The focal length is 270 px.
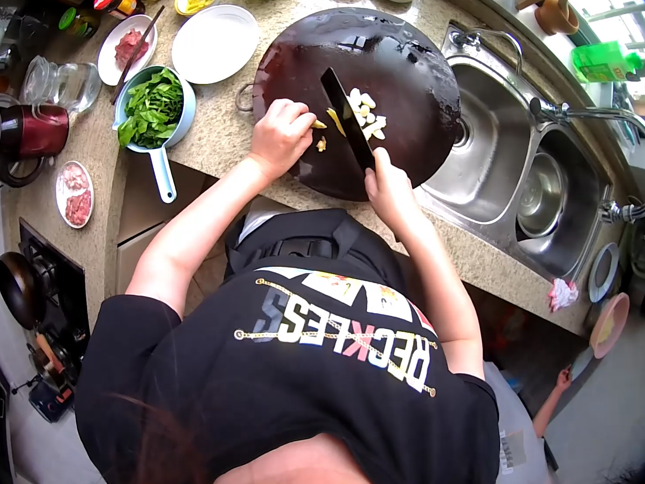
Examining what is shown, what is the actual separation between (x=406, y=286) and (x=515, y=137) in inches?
24.08

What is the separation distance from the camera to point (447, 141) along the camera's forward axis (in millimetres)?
430

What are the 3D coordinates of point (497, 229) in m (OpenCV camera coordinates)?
(0.430, -0.027, 0.561)

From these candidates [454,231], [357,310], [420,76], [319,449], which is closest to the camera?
[319,449]

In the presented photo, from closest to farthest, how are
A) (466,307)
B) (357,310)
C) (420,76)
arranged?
(357,310)
(466,307)
(420,76)

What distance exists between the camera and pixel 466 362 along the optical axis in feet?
0.920

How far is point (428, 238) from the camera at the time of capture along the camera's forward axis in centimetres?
34.7

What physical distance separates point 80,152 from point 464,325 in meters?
0.908

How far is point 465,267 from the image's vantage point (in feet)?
1.832

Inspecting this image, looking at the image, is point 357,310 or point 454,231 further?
point 454,231

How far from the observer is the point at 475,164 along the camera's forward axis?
2.122 feet

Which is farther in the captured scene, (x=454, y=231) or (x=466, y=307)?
(x=454, y=231)

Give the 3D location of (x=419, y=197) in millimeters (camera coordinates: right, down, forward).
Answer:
(206, -92, 540)

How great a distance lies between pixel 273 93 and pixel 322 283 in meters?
0.348

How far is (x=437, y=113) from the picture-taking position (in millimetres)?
412

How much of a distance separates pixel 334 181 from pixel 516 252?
1.753 feet

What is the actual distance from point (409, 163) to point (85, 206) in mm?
750

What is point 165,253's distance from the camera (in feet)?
1.022

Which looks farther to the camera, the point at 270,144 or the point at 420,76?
the point at 420,76

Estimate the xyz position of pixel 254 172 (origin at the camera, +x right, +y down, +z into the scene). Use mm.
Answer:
(-97, -100, 369)

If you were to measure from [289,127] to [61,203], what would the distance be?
693 millimetres

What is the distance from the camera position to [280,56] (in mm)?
383

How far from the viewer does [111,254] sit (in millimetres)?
582
